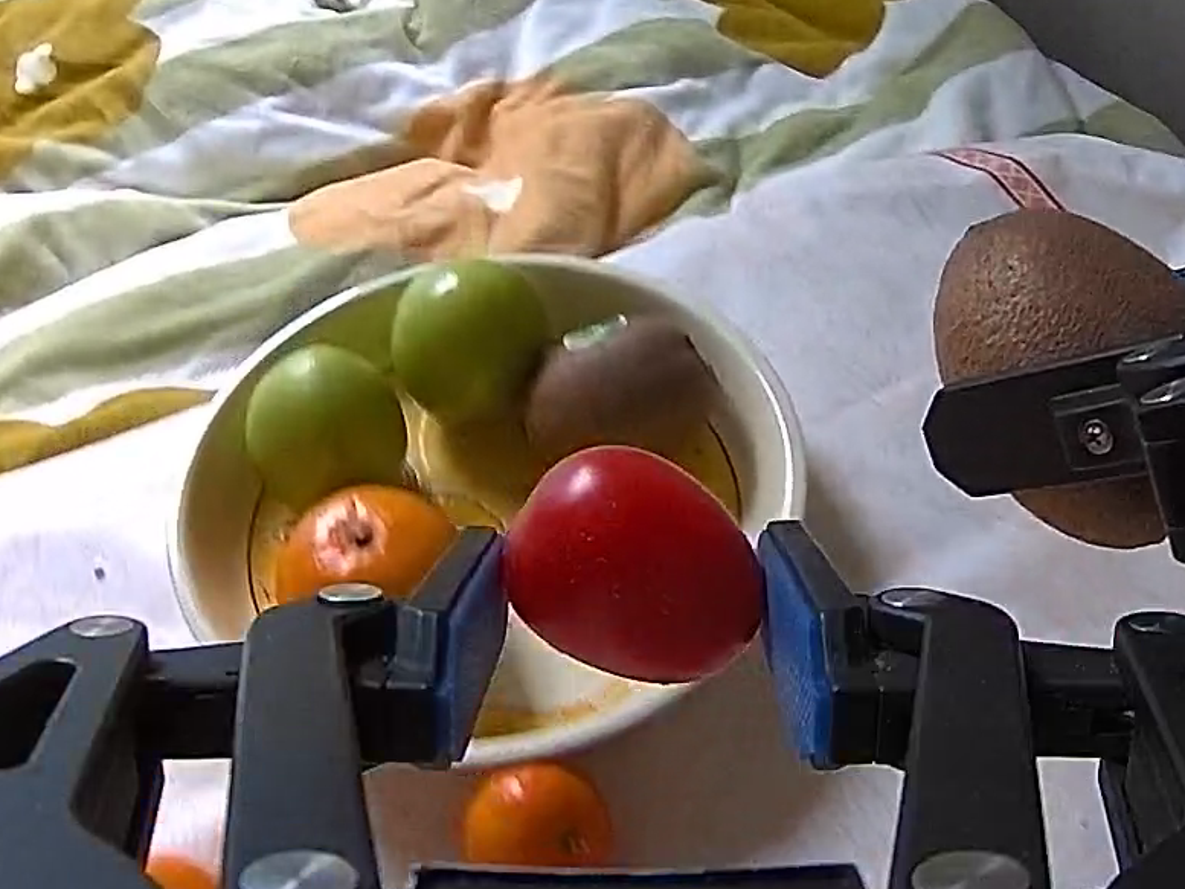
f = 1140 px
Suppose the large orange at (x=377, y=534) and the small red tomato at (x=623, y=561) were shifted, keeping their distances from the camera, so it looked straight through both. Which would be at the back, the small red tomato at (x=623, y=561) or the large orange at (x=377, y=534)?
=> the large orange
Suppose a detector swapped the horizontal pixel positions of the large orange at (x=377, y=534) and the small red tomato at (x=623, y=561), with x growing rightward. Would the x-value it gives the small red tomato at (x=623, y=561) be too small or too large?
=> too small
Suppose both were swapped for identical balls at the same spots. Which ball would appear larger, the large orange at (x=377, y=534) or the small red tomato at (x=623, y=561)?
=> the small red tomato
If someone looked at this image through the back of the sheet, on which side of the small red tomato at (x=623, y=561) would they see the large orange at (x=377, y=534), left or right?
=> right
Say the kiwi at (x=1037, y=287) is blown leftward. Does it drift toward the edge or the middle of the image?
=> the middle
